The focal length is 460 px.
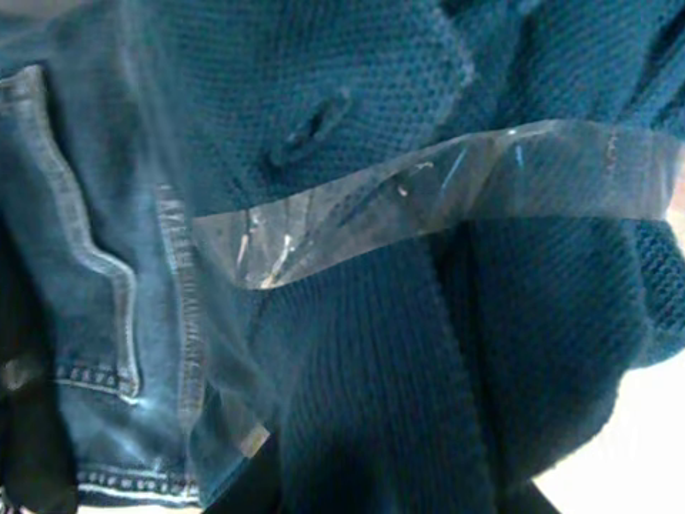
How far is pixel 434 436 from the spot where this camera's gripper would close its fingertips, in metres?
0.029

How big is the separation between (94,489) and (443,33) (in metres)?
0.254

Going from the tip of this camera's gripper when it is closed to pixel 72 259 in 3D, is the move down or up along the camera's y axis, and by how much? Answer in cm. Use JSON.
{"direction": "up", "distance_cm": 3.4}

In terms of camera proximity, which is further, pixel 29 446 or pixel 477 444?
pixel 29 446

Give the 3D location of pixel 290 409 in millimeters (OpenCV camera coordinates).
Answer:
(-9, 26, 78)

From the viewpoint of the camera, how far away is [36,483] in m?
0.219

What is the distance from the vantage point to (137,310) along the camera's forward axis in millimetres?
210

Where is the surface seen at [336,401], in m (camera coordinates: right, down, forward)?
(-0.001, 0.024, 0.075)

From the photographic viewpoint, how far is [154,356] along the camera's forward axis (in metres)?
0.212

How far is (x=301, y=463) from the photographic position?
6.9cm

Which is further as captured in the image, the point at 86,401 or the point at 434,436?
the point at 86,401

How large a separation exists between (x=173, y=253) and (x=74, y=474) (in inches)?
5.16

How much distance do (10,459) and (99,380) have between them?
47 mm

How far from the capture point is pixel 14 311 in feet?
0.688

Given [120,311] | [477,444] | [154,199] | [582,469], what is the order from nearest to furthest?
1. [477,444]
2. [154,199]
3. [120,311]
4. [582,469]

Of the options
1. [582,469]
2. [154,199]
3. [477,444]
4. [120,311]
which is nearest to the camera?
[477,444]

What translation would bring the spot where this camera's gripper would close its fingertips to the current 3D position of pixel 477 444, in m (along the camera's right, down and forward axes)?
(0.016, -0.007, -0.027)

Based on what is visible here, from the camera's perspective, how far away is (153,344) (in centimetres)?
21.1

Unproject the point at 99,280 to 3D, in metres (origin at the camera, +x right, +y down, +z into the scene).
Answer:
(-0.108, 0.011, 0.211)

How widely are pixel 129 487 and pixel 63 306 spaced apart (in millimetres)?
92

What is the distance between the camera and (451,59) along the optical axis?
0.100m

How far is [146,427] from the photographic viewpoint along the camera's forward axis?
0.727 ft

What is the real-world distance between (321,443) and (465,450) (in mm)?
22

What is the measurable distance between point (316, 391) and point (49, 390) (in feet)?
0.665

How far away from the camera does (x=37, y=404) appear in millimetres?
219

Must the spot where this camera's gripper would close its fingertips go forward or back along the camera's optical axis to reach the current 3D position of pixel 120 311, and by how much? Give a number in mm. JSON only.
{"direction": "forward", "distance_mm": 118}

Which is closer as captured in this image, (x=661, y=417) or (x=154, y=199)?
(x=154, y=199)
